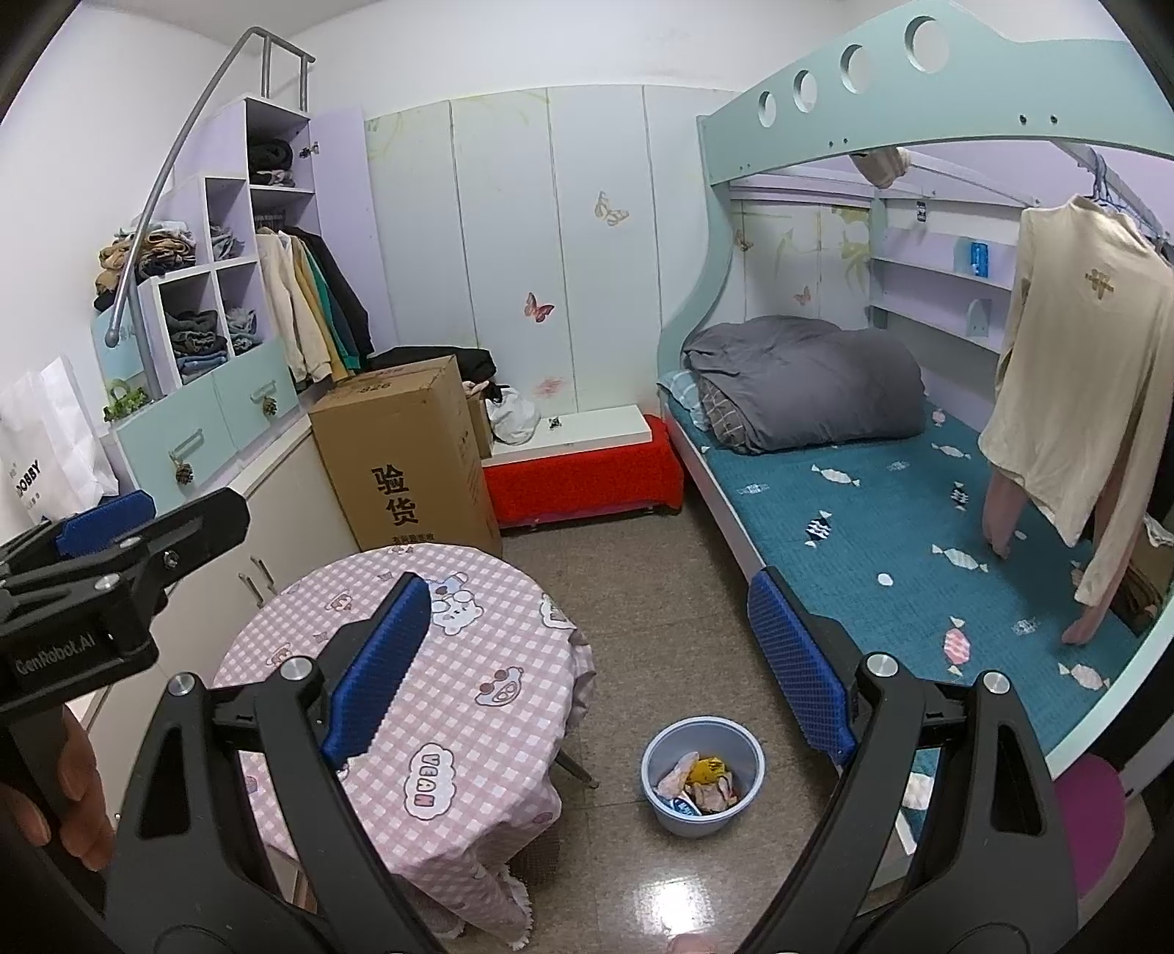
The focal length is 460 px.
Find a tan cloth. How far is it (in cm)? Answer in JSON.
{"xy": [303, 273], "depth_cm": 123.5}
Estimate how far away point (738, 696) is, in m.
1.088
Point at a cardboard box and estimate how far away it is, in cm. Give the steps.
Position in the image: (483, 432)
Endpoints: (474, 395), (488, 456)
Span in pixels = sqrt((488 - 474)^2 + (456 - 395)^2) = 63 px
Actual span: about 24.5 cm
Distance from the camera = focal length * actual span / span in pixels = 460 * 24.5 / 63 = 178.9 cm
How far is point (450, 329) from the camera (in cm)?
181.6
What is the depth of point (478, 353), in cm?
176.2
